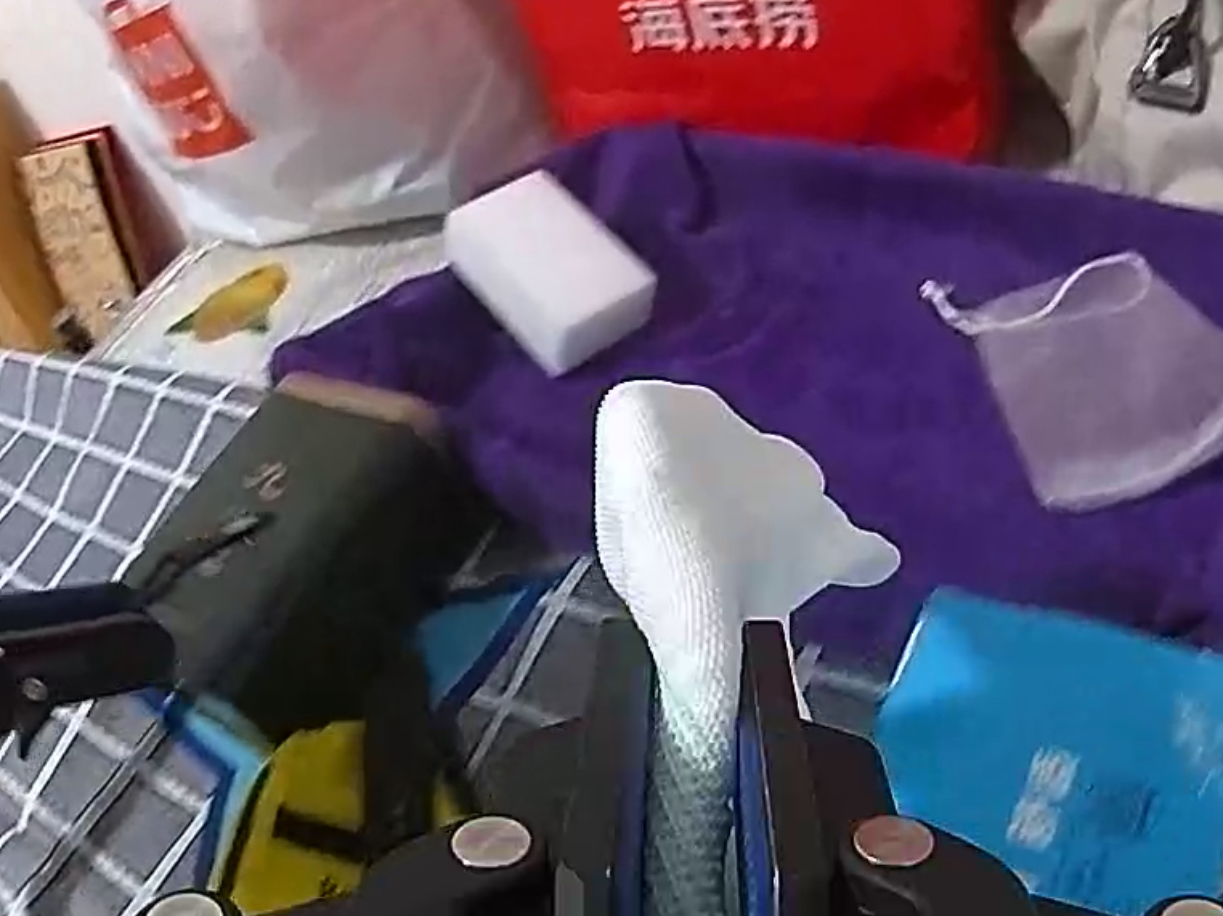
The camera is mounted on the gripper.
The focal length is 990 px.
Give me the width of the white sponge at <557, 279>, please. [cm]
5.9 cm.
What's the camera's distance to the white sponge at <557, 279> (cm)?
39.1 cm.
